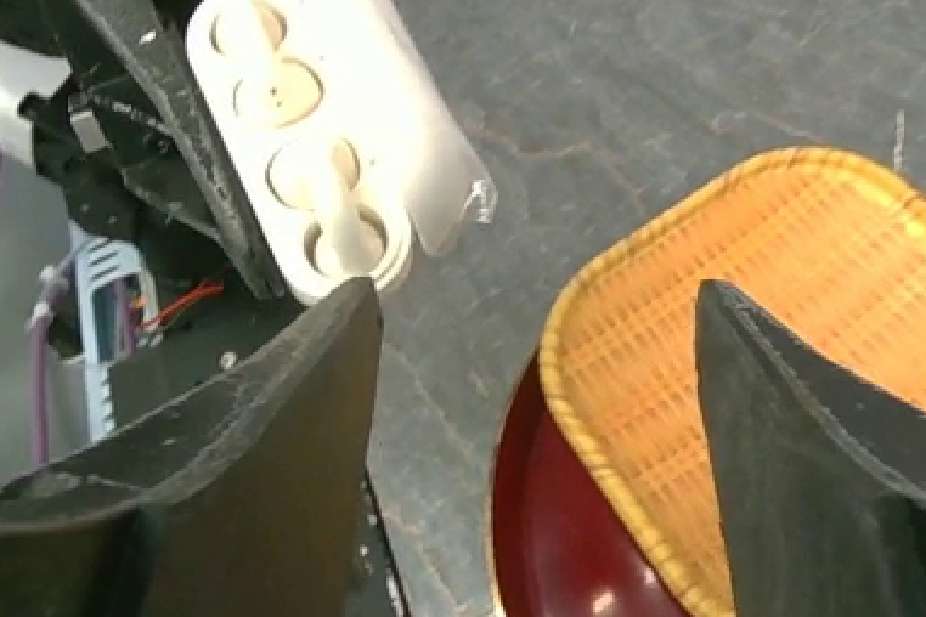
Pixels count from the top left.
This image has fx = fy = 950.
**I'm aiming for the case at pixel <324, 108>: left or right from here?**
left

